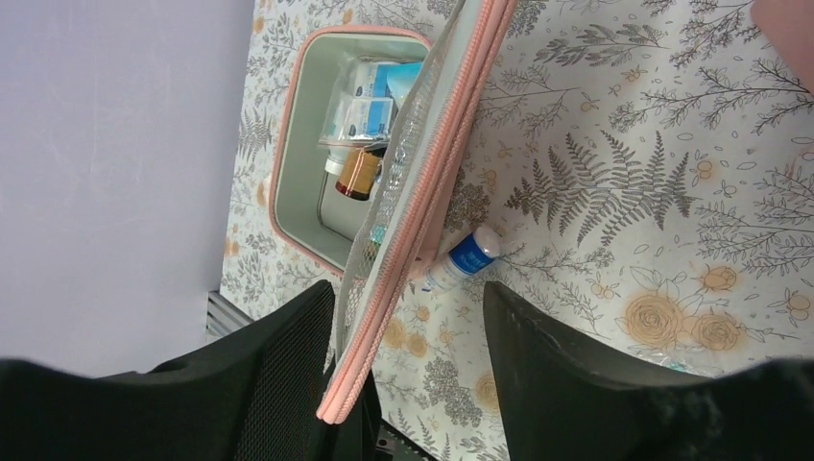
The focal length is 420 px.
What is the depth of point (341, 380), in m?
0.177
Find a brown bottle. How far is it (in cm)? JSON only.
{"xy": [357, 178], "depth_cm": 49.0}
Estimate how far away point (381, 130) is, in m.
0.461
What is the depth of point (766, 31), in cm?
28.1
